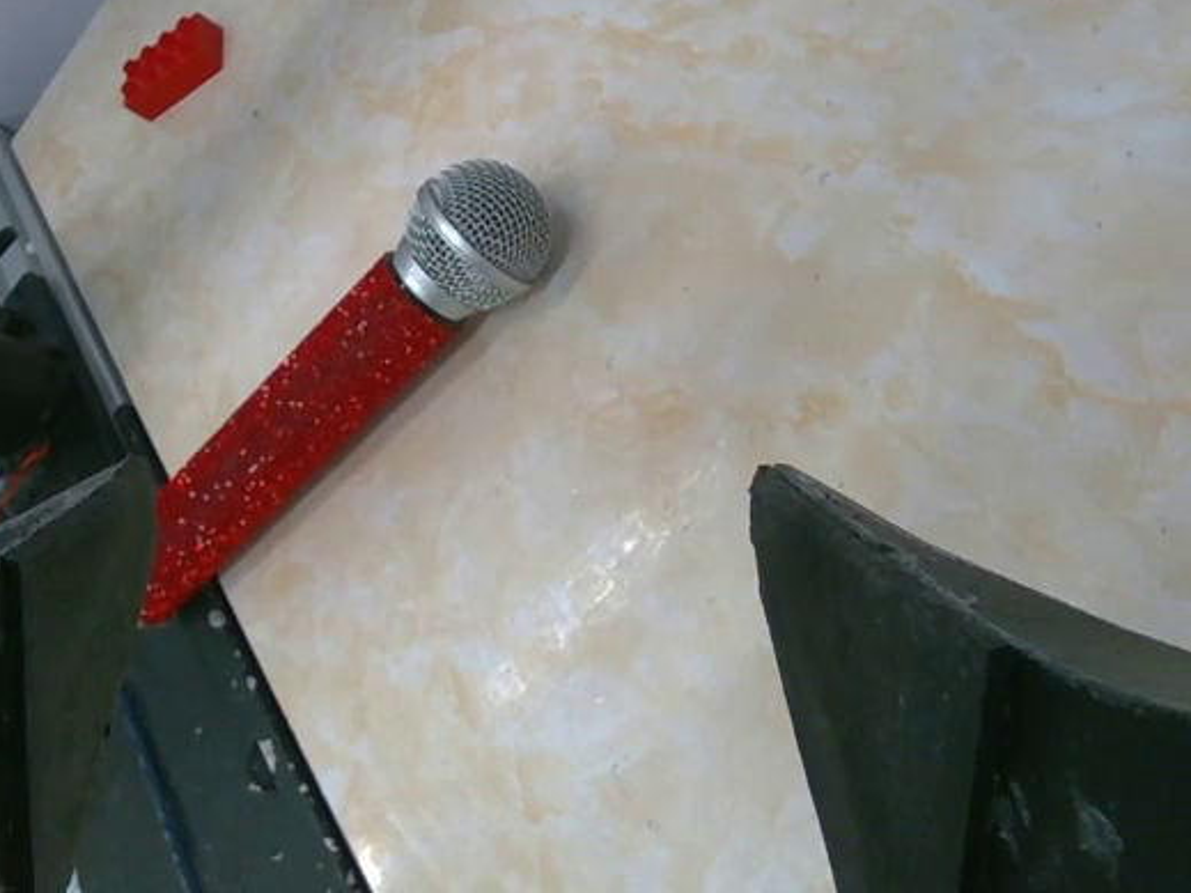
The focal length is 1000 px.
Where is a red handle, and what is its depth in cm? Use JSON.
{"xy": [379, 340], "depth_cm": 35.0}
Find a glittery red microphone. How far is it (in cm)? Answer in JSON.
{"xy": [473, 249], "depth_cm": 32.5}
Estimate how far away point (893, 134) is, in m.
0.295
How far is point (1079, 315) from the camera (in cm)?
24.8
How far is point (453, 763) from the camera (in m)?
0.316
